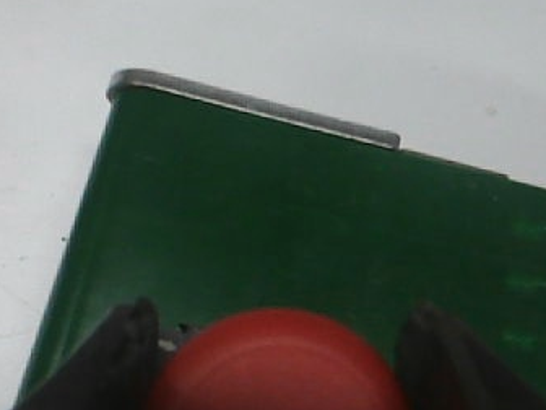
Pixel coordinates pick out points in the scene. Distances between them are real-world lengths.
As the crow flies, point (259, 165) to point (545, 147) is 0.147 m.
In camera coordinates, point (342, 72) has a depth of 0.308 m.
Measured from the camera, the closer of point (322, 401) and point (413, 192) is point (322, 401).
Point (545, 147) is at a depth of 0.312 m.
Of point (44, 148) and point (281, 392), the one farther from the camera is point (44, 148).
